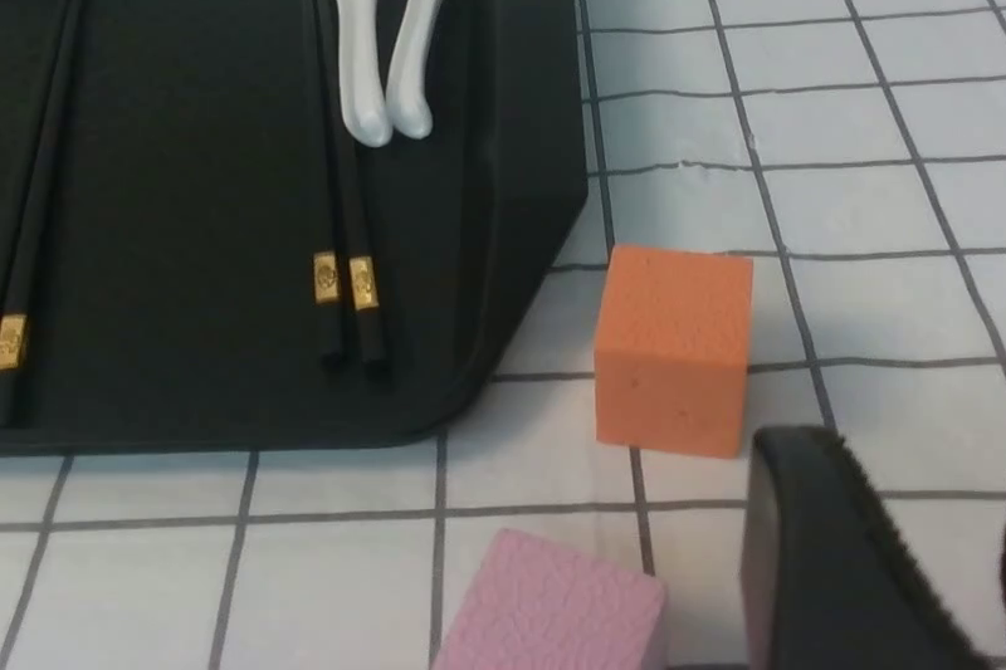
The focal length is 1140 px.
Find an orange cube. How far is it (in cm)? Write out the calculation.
Location: (673, 348)
Opposite edges: (662, 452), (682, 250)
Size in pixels = √((682 - 662)² + (452 - 250)²) = 203 px
True size ≈ 4.9 cm
Depth = focal length · true size / size in pixels = 1140 · 4.9 / 203 = 27.5 cm
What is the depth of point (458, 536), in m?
0.27
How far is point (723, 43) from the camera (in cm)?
40.8
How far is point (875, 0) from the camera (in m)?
0.42
